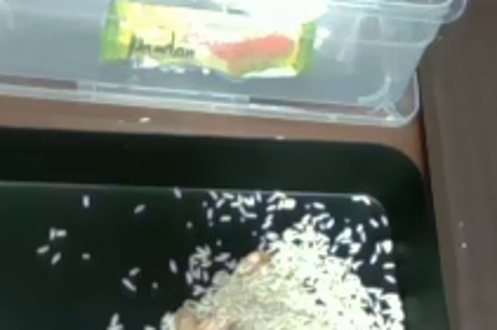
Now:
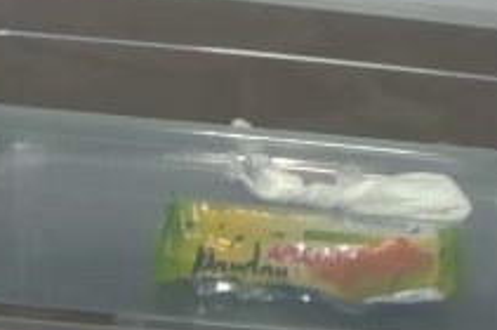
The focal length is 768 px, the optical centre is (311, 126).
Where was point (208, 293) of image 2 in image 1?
[140, 67]
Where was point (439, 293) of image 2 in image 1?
[293, 71]
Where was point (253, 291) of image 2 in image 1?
[170, 66]
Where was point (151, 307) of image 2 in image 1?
[101, 77]
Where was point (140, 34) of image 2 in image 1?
out of view
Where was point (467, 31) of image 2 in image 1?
out of view
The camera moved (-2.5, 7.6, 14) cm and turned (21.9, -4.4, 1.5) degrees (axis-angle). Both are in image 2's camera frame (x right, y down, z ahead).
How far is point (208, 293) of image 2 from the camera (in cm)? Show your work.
In image 1: (140, 67)
Lens distortion: small
With the camera's turn undone = (140, 67) rotated by (-21.9, 4.4, -1.5) degrees = (198, 371)
Disparity in y = 371 − 293 = 78 px
Pixels from centre = 371 − 126 = 245 px
Depth = (focal length × move down − pixels from centre × move ahead) ÷ disparity = (768 × 7.6 − 245 × 14) ÷ 78 = (5836.8 − 3430) ÷ 78 = 2406.8 ÷ 78 = 30.9 cm
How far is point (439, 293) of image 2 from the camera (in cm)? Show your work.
In image 1: (293, 71)
Lens distortion: small
With the camera's turn undone = (293, 71) rotated by (-21.9, 4.4, -1.5) degrees = (356, 373)
Disparity in x = 356 − 439 = -83 px
Pixels from centre = 356 − 311 = 45 px
Depth = (focal length × move right − pixels from centre × move ahead) ÷ disparity = (768 × (-2.5) − 45 × 14) ÷ (-83) = (-1920 − 630) ÷ (-83) = -2550 ÷ (-83) = 30.7 cm
